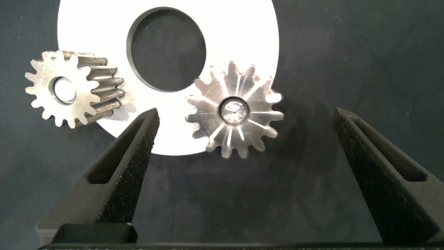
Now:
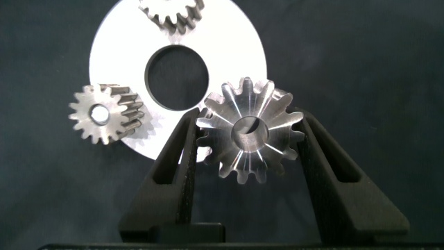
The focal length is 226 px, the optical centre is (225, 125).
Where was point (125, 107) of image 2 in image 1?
[96, 83]
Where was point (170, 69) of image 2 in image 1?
[159, 38]
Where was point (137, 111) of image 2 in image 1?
[115, 89]
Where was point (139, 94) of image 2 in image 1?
[118, 68]
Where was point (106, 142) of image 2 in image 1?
[72, 126]
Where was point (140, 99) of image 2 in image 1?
[120, 74]
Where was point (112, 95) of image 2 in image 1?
[78, 66]
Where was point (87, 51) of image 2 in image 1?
[54, 11]
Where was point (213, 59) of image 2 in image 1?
[213, 26]
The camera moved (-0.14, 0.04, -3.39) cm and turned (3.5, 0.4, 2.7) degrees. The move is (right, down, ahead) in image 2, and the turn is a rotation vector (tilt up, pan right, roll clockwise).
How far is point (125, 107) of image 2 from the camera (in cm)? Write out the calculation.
Match in image 1: (96, 83)
Lens distortion: small
Without the rotation = (96, 83) rotated by (-3.5, -0.4, -2.7) degrees = (94, 103)
Disparity in x = 94 - 125 = -31 px
Pixels from centre = 94 - 225 = -131 px
Depth = (focal length * move right - pixels from centre * move ahead) / disparity = (226 * (-0.14) - (-131) * (-3.39)) / (-31) = (-31.64 - 444.09) / (-31) = -475.73 / (-31) = 15.3 cm
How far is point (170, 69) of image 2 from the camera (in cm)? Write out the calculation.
Match in image 1: (159, 38)
Lens distortion: small
Without the rotation = (159, 38) rotated by (-3.5, -0.4, -2.7) degrees = (155, 56)
Disparity in x = 155 - 170 = -15 px
Pixels from centre = 155 - 225 = -70 px
Depth = (focal length * move right - pixels from centre * move ahead) / disparity = (226 * (-0.14) - (-70) * (-3.39)) / (-15) = (-31.64 - 237.3) / (-15) = -268.94 / (-15) = 17.9 cm
